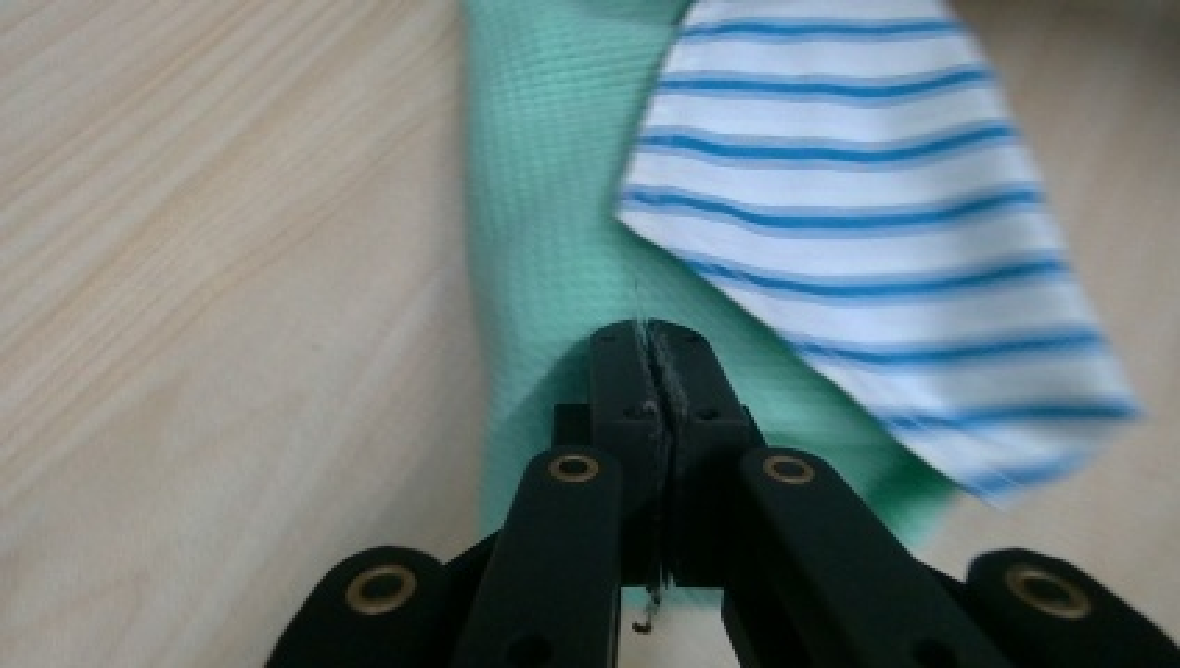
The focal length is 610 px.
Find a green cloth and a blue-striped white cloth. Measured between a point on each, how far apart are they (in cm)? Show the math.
Green cloth: at (563, 54), depth: about 14.7 cm
Blue-striped white cloth: at (833, 185), depth: about 14.9 cm
Difference in the image plane: about 7.4 cm
Depth difference = 14.9 - 14.7 = 0.2 cm
Straight-line distance = sqrt(difference in the image plane^2 + depth difference^2) = sqrt(7.4^2 + 0.2^2) = 7.4 cm
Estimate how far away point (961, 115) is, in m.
0.15
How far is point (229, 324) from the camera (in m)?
0.13
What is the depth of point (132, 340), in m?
0.13
